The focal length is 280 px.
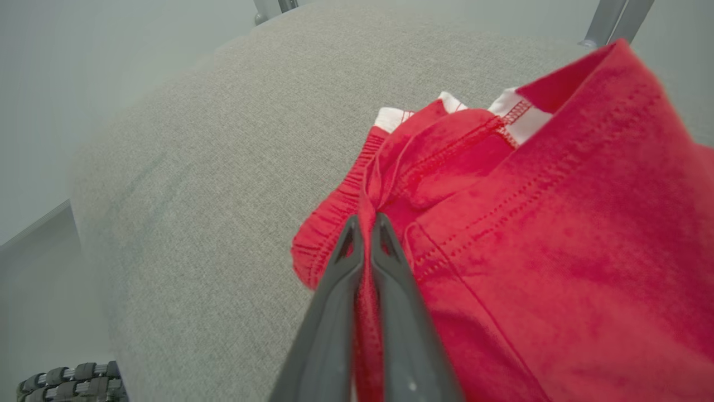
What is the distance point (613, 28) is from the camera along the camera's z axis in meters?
0.44

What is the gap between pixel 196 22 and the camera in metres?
0.71

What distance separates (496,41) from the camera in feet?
0.93

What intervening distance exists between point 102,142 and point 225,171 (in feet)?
0.74

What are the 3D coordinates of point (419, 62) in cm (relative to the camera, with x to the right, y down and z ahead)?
(6.3, -13.7, 27.1)

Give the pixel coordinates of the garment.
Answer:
(530,239)

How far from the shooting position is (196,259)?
19.3cm

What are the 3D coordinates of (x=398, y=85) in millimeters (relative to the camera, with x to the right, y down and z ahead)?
(39, -106, 252)

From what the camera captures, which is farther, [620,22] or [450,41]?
[620,22]

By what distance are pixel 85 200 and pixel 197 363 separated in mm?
241

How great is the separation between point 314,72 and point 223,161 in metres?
0.14

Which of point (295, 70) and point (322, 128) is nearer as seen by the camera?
point (322, 128)

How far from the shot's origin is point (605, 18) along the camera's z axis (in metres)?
0.44

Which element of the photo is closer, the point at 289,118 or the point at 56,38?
the point at 289,118

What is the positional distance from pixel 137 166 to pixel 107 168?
0.05 metres

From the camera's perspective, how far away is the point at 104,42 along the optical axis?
593 mm

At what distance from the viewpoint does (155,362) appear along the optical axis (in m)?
0.17

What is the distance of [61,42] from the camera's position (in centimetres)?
52.2
